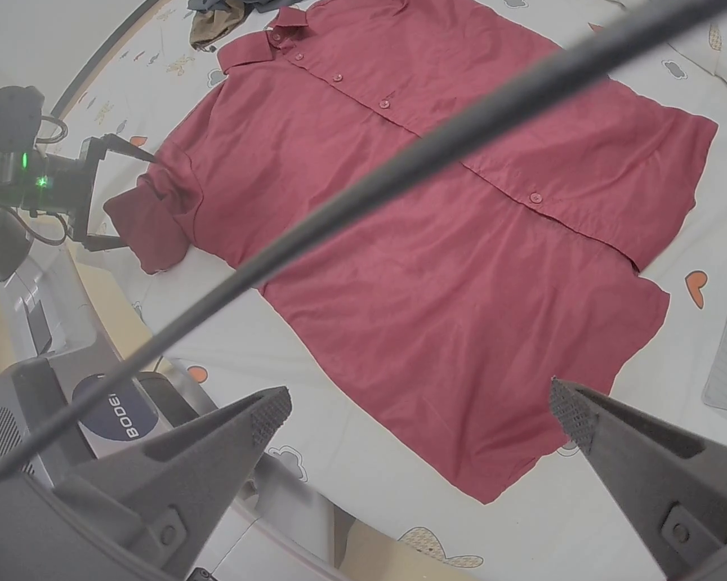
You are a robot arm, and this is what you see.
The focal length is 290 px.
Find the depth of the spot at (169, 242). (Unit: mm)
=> 306 millimetres
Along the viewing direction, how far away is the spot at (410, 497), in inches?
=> 9.2 inches
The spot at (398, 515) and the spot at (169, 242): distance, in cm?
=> 36.0 centimetres
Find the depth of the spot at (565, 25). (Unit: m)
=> 0.254 metres
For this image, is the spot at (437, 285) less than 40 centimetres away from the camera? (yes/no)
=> Yes
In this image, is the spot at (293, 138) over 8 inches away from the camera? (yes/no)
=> Yes
